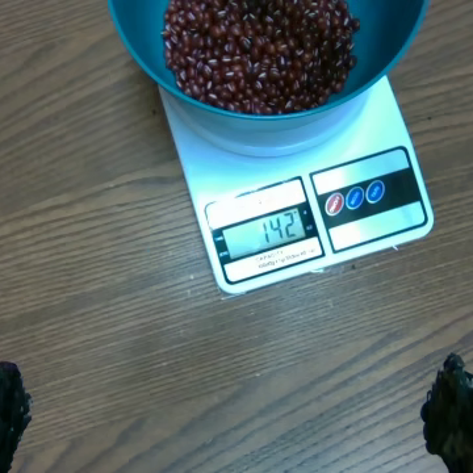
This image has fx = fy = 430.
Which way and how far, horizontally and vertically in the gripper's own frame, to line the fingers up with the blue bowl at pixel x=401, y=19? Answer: 0.091 m right; 0.078 m up
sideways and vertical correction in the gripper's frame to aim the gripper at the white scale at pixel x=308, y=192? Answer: 0.049 m right; 0.026 m down
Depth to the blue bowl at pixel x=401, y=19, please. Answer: approximately 0.230 m
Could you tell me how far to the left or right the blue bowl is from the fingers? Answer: 0.091 m right
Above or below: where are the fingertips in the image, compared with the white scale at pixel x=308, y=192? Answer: below
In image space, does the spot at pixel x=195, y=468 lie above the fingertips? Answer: no
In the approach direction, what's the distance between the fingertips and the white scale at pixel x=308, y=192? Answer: approximately 0.198 m
